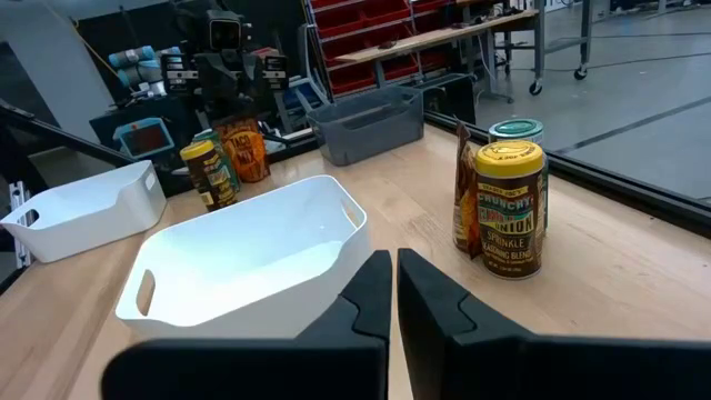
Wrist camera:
Question: If the image is read out row by row starting from the top, is the yellow-lidded jar seen at 509,160 reached after the orange-brown packet seen at 464,227?
Options: no | yes
Answer: no

Question: The yellow-lidded jar seen at 509,160 never gets reached by a sideways scan starting at the image centre if the scan goes which way, right or left?
Options: left | right
Answer: left

Question: Which border of the frame, right or left, lies furthest from the orange-brown packet seen at 464,227?
Options: left | right
Answer: left

